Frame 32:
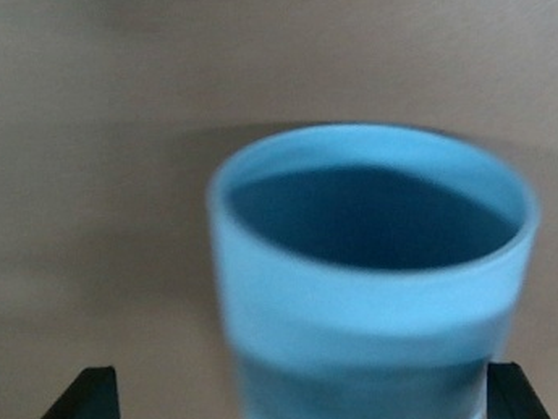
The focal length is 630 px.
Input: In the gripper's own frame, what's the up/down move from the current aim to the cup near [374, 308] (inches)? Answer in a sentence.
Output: To line the gripper up with the cup near [374, 308] in its own frame, it must move 1.2 in up.
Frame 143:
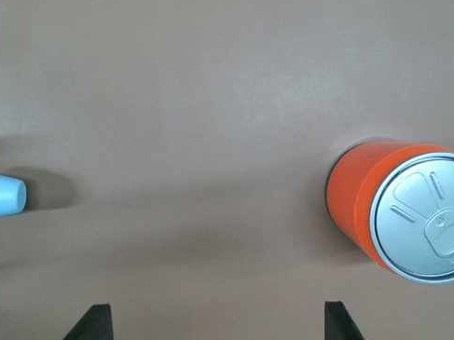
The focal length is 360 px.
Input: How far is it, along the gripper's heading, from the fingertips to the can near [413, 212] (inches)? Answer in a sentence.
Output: The axial distance from the jaws to the can near [413, 212] is 10.7 in.
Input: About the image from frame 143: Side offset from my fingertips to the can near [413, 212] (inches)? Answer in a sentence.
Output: Taken left-right from the claw, the can near [413, 212] is located 8.7 in to the right.
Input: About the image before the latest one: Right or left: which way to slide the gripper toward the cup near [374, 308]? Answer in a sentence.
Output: To grasp the cup near [374, 308], the jaws have to slide right.
